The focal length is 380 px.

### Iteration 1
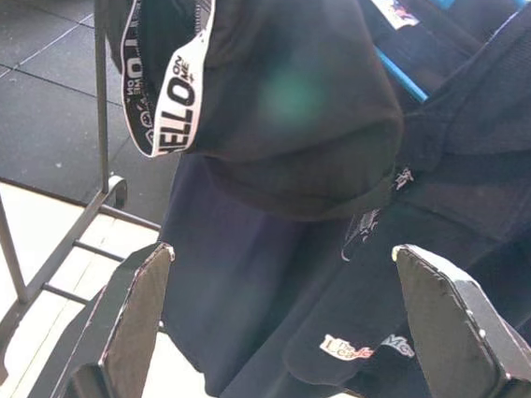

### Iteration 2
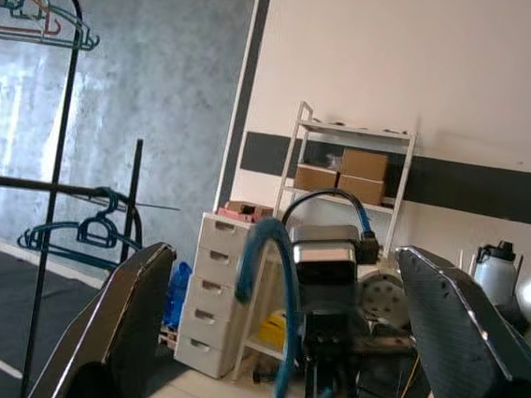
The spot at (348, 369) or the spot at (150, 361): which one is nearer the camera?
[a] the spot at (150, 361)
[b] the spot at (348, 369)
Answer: a
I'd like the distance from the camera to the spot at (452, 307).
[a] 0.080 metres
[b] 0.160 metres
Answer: a
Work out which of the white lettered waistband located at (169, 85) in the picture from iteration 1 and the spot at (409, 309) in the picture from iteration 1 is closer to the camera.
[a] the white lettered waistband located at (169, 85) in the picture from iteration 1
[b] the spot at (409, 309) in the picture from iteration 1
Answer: b
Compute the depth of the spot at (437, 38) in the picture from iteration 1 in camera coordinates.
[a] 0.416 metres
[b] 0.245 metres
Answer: b
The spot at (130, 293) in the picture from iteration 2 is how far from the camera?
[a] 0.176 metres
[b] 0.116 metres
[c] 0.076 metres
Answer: c
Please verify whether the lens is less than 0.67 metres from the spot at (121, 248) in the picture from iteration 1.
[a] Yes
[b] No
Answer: b
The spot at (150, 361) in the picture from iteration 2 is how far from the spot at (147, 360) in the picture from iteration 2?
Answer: 0.004 metres
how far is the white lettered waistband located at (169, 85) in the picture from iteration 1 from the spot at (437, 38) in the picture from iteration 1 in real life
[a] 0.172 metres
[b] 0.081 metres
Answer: a
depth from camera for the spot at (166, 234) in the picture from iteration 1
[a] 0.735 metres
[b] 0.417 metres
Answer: b
